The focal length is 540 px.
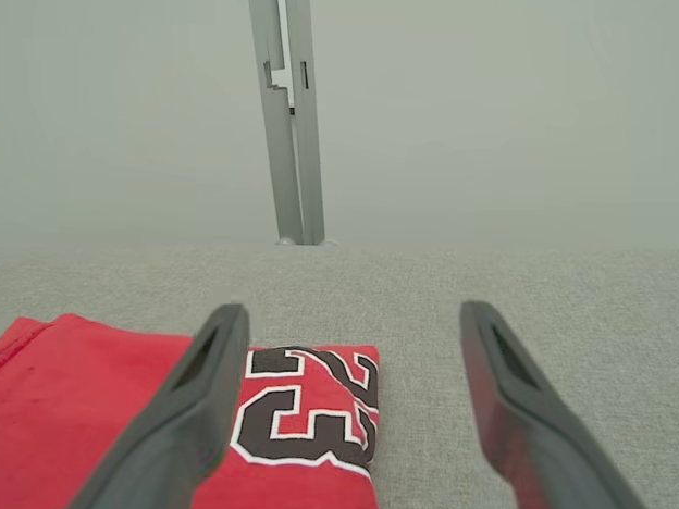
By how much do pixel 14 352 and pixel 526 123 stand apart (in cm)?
65.0

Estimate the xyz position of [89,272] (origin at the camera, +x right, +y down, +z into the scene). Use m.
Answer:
(-0.219, 0.016, 0.472)

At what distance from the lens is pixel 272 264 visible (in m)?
0.47

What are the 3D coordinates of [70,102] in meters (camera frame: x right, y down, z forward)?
(-0.405, -0.229, 0.813)

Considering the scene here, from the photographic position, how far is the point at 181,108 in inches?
31.19

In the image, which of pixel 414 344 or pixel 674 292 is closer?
pixel 414 344

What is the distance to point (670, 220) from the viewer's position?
2.451ft

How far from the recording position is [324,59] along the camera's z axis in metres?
0.72

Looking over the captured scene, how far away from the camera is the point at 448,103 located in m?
0.72

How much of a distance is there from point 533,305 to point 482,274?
5.7 centimetres

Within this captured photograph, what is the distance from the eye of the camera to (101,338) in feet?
0.94

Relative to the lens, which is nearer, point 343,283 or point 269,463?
point 269,463

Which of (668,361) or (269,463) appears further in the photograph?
(668,361)

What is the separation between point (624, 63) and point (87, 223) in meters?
0.83

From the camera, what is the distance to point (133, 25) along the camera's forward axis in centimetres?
75.1

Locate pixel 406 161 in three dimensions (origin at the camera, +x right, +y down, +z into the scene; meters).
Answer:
(0.096, -0.130, 0.767)

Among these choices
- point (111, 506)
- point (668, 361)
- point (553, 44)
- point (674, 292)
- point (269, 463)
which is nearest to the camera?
point (111, 506)

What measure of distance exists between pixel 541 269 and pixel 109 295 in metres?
0.35

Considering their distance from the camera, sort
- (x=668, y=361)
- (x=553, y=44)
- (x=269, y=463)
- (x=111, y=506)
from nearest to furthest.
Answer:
(x=111, y=506)
(x=269, y=463)
(x=668, y=361)
(x=553, y=44)

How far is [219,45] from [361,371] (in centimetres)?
60.3

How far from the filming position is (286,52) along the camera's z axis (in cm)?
73.3

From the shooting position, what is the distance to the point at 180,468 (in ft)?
0.25

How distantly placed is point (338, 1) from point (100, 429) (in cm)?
61.4
